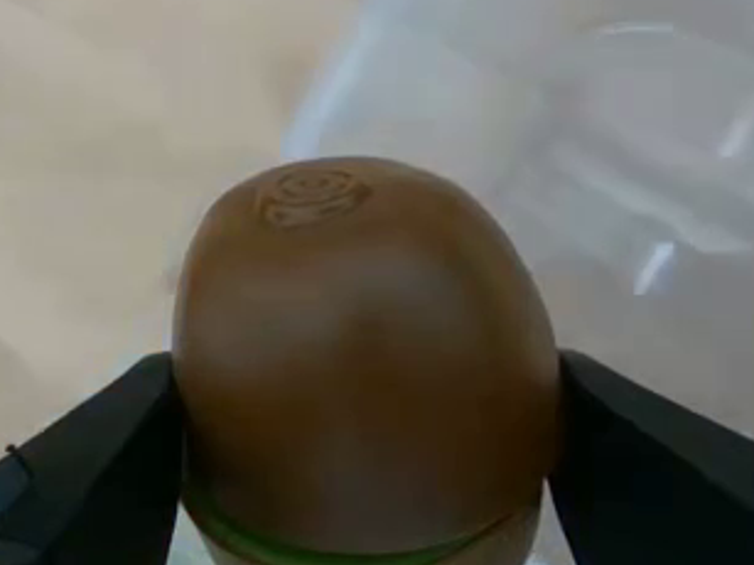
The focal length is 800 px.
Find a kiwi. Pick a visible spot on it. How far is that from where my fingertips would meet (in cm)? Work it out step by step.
Where the fingertips would meet: at (362, 386), depth: about 10.9 cm
Kiwi: at (367, 428), depth: about 8.0 cm
Ahead = object depth - fingertip depth = 8.0 - 10.9 = -2.9 cm
Right of the fingertips: about -0.2 cm
Down from the fingertips: about -0.1 cm
Straight-line distance = sqrt(ahead^2 + right^2 + down^2) = sqrt((-2.9)^2 + (-0.2)^2 + (-0.1)^2) = 2.9 cm
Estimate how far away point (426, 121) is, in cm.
18.6
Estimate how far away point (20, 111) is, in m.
0.251
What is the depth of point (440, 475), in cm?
8.1
